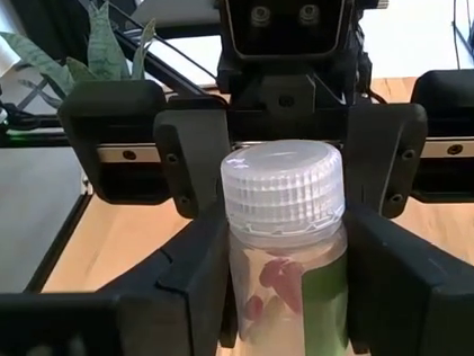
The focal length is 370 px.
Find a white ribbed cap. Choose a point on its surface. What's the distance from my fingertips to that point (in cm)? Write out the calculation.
Where the fingertips would meet: pixel (289, 216), depth ≈ 10.9 cm
White ribbed cap: pixel (282, 175), depth ≈ 8.1 cm
Ahead = object depth − fingertip depth = 8.1 − 10.9 = -2.8 cm
Right of the fingertips ≈ -0.4 cm
Down from the fingertips ≈ -1.4 cm
Total distance = √(ahead² + right² + down²) = √((-2.8)² + (-0.4)² + (-1.4)²) = 3.2 cm
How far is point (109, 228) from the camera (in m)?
0.485
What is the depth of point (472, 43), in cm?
230.9
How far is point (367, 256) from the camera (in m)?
0.082
